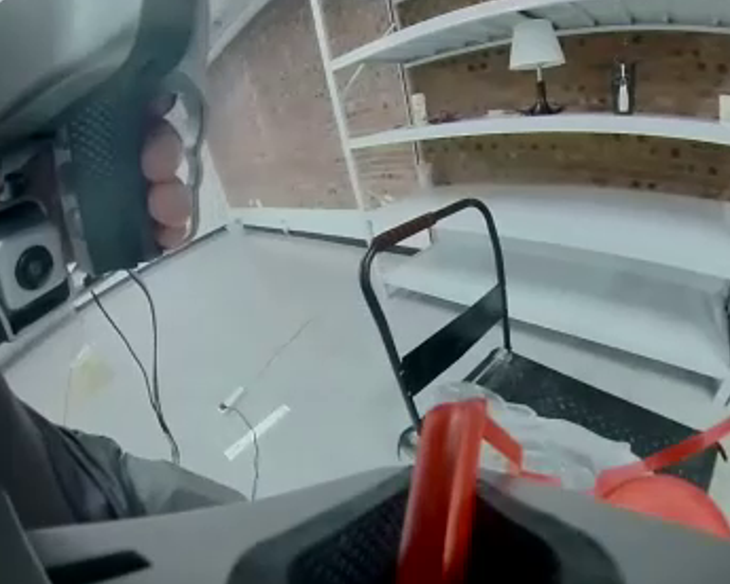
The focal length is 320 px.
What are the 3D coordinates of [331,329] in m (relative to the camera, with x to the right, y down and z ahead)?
(-0.214, 0.230, 2.007)

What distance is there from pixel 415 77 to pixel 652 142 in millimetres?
1505

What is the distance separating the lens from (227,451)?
1365mm

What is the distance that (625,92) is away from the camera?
0.71 metres

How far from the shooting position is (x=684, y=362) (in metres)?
0.84

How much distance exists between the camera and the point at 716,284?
1008mm

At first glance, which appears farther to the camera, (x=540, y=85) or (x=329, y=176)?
(x=329, y=176)

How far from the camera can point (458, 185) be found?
6.436 feet

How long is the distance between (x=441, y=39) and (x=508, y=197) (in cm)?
84.1

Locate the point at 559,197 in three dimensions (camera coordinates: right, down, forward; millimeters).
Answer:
(931, -479, 1340)

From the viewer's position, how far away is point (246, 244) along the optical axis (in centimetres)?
435.2

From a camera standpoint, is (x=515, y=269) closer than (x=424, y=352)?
No

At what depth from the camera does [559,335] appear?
56.32 inches

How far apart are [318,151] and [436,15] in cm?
178.6

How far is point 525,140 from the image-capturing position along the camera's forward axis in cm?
156.0

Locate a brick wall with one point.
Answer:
[595, 66]

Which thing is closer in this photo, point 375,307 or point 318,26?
point 375,307

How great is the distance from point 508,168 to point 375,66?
1269mm
